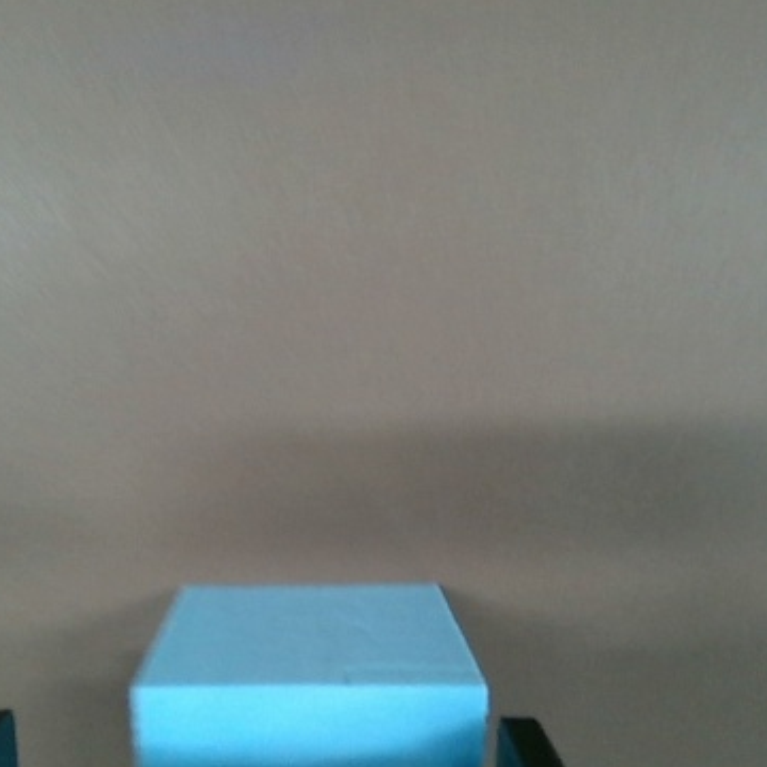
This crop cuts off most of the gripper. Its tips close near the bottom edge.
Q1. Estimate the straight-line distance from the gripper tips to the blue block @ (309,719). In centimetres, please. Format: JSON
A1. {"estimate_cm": 2.4}

